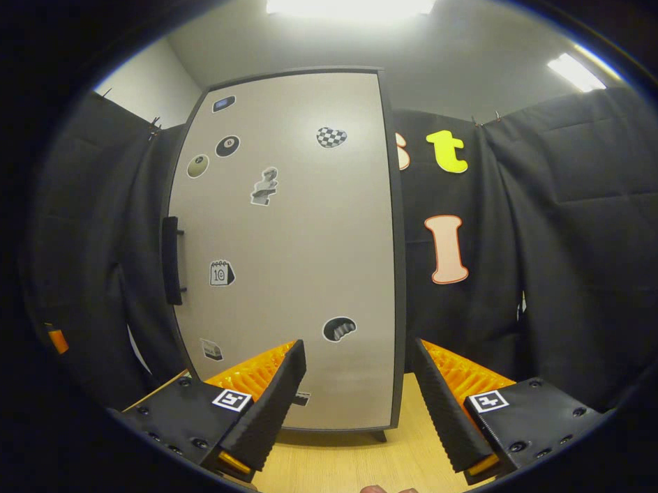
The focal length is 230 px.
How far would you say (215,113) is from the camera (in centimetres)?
32.1

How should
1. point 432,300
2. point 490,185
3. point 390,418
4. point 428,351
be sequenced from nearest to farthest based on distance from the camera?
point 428,351, point 390,418, point 490,185, point 432,300

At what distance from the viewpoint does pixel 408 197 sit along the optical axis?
109.9cm

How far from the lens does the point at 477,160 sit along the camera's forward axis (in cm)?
84.9

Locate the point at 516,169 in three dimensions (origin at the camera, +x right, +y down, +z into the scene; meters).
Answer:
(0.737, -0.369, 0.617)

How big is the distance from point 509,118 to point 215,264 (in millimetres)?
1289

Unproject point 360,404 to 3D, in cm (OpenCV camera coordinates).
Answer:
(4.2, 30.9, 29.6)

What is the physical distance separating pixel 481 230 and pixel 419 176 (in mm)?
483

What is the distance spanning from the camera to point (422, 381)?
101mm

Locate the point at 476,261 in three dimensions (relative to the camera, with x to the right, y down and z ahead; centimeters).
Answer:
(60.2, 6.7, 78.1)

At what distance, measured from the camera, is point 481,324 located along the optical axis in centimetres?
69.1

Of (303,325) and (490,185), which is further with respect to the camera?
(490,185)

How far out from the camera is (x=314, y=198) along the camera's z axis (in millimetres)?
305

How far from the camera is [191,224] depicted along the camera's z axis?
309 mm

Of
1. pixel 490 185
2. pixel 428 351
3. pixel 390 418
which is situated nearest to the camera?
pixel 428 351

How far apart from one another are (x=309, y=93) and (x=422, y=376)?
0.463m

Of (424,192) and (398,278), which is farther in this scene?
(424,192)

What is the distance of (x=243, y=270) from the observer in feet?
1.001

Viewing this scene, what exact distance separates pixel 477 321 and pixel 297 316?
0.794m

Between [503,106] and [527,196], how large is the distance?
2.188ft

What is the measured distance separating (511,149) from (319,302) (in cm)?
101.9

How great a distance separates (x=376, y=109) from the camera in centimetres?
30.8

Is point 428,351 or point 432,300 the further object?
point 432,300
